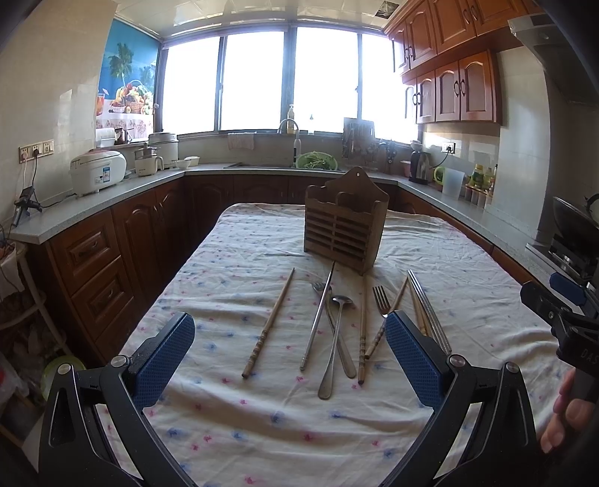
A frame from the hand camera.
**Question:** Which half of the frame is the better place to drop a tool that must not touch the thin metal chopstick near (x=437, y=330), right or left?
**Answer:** Left

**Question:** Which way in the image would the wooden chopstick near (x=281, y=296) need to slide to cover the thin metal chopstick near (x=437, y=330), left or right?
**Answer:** Right

